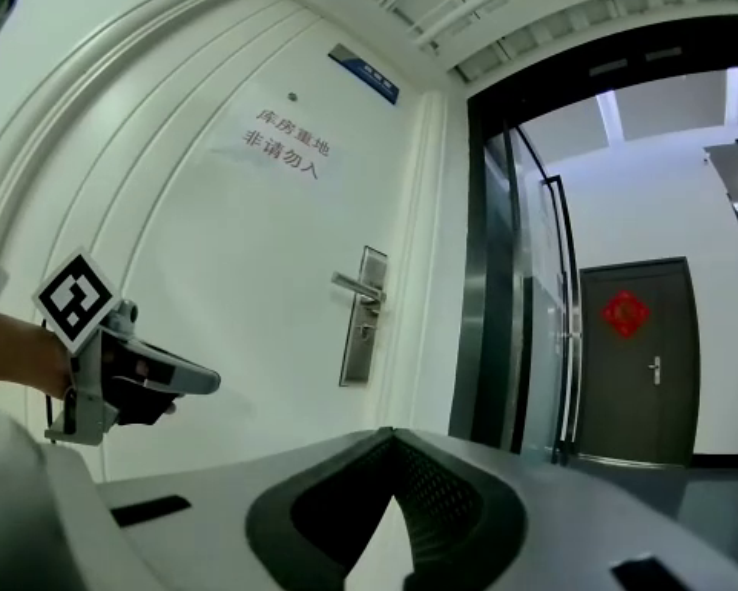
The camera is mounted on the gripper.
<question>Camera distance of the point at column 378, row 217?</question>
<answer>~611 mm</answer>
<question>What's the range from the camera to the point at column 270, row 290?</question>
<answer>~428 mm</answer>
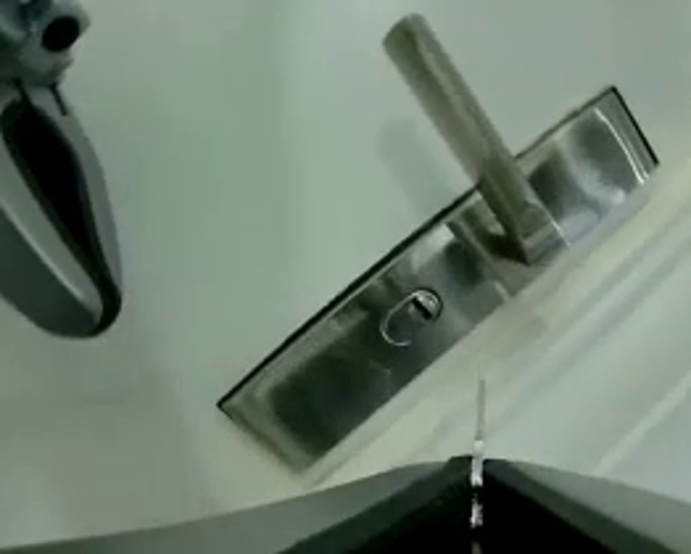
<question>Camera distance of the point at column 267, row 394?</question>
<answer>~244 mm</answer>
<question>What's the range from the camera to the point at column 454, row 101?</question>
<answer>~159 mm</answer>
